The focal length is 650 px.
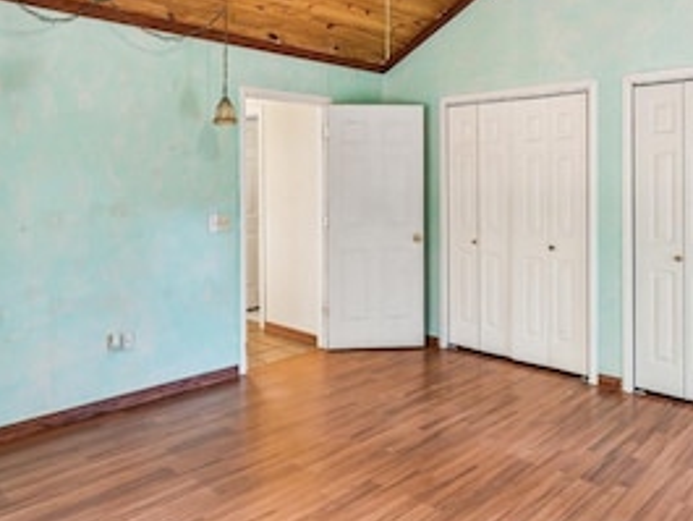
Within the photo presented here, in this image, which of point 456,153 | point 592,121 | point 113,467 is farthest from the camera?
point 456,153

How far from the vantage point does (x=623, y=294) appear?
4206 millimetres

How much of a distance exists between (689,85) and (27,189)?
389 cm

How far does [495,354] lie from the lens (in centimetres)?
505

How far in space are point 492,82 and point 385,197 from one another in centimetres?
123

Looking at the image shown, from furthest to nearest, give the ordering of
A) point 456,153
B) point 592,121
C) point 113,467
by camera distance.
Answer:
1. point 456,153
2. point 592,121
3. point 113,467

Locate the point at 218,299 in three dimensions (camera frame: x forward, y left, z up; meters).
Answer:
(4.61, 0.88, -0.24)

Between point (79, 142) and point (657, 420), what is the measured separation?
12.2 ft

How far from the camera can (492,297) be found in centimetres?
500

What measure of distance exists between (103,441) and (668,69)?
3914mm

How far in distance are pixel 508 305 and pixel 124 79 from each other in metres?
3.12

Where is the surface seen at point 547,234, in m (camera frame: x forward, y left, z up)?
(4.59, -1.45, 0.21)

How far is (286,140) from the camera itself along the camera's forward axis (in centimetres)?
575

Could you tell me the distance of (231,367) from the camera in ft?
15.5

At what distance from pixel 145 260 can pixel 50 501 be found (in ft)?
5.15

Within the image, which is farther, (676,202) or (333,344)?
(333,344)

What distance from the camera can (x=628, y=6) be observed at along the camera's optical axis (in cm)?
394

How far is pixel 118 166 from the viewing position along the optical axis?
3998 mm

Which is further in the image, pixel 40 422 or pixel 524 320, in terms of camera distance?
pixel 524 320

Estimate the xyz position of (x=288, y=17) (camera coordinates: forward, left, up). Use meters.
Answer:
(4.41, 0.40, 1.73)

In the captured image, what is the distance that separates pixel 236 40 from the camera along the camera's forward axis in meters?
4.42

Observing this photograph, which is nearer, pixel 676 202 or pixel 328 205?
pixel 676 202

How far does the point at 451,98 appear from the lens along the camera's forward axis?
5.01 m
